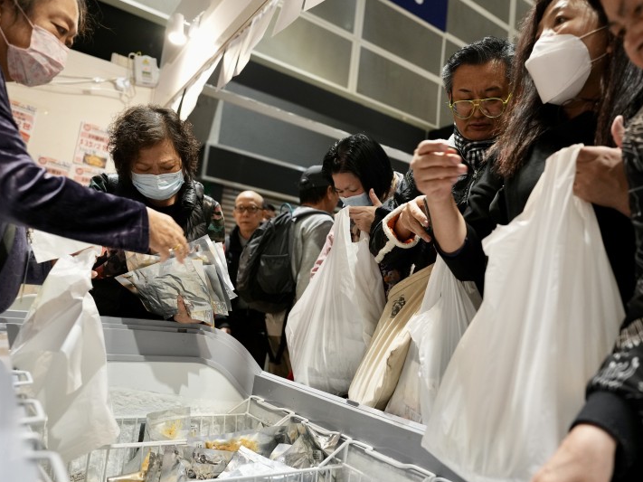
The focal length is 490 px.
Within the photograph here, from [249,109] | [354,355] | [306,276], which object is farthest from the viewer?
[249,109]

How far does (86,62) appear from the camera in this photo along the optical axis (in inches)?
160

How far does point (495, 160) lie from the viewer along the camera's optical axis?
1126 millimetres

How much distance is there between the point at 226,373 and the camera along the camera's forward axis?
1.71 meters

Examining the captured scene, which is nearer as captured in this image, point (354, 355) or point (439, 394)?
point (439, 394)

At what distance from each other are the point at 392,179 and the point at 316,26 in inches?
125

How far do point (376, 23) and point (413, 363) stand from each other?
14.9 ft

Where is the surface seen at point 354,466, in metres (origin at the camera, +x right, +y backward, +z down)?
(0.07, -1.06, 0.50)

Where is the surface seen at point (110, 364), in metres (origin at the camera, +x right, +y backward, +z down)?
(-0.67, -1.63, 0.40)

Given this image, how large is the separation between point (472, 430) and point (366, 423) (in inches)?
16.3

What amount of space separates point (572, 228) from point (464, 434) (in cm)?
35

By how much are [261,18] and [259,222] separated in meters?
1.52

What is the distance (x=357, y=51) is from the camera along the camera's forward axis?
493cm

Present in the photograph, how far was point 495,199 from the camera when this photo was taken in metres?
1.07

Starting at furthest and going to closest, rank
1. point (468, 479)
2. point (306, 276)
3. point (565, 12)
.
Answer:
point (306, 276) → point (565, 12) → point (468, 479)

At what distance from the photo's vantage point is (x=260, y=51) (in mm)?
4486

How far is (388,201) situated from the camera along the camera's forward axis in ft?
5.79

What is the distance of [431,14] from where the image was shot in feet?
14.5

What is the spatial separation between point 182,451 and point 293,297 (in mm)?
1459

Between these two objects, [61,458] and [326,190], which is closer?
[61,458]

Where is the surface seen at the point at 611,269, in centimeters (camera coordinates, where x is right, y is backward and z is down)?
(48, -76, 5)

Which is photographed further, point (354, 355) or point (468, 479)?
point (354, 355)

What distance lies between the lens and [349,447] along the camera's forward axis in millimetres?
1090
